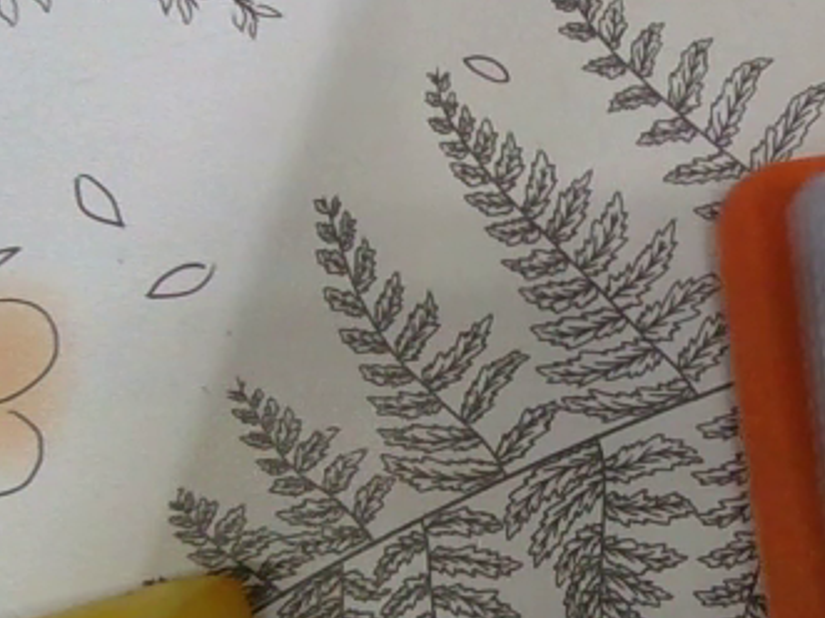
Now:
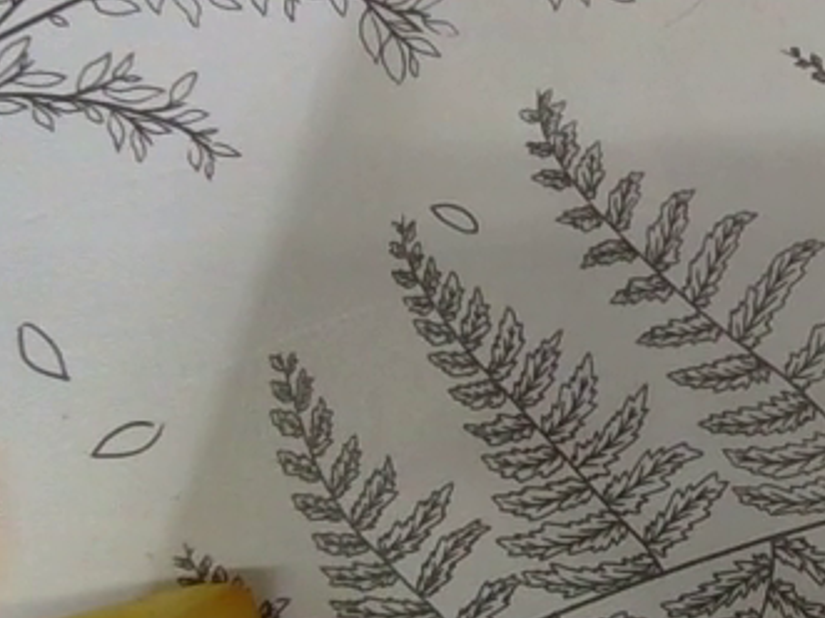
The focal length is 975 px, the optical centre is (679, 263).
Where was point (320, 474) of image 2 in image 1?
[365, 309]
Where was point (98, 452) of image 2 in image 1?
[153, 292]
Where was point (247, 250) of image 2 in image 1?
[291, 102]
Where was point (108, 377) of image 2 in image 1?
[161, 223]
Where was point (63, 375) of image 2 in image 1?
[118, 222]
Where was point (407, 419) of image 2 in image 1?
[447, 256]
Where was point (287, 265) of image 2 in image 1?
[329, 115]
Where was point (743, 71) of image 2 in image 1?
out of view
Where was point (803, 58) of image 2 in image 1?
out of view
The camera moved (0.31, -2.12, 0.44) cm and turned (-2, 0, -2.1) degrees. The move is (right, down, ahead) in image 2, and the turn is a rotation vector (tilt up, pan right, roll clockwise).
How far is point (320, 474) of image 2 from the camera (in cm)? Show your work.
Match in image 1: (365, 309)
Lens distortion: small
Corrected for the turn = (365, 309) rotated by (2, 0, 2.1) degrees = (364, 263)
Shift in y = 263 - 474 = -211 px
Pixels from centre = 263 - 263 = 0 px
Depth = (focal length × move down - pixels from centre × move ahead) / shift = (975 × (-2.12) - 0 × 0.44) / (-211) = (-2067 - 0) / (-211) = -2067 / (-211) = 9.8 cm
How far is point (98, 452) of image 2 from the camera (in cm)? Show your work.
Match in image 1: (153, 292)
Lens distortion: small
Corrected for the turn = (153, 292) rotated by (2, 0, 2.1) degrees = (153, 239)
Shift in y = 239 - 452 = -213 px
Pixels from centre = 239 - 263 = -24 px
Depth = (focal length × move down - pixels from centre × move ahead) / shift = (975 × (-2.12) - (-24) × 0.44) / (-213) = (-2067 - (-10.56)) / (-213) = -2056.44 / (-213) = 9.7 cm
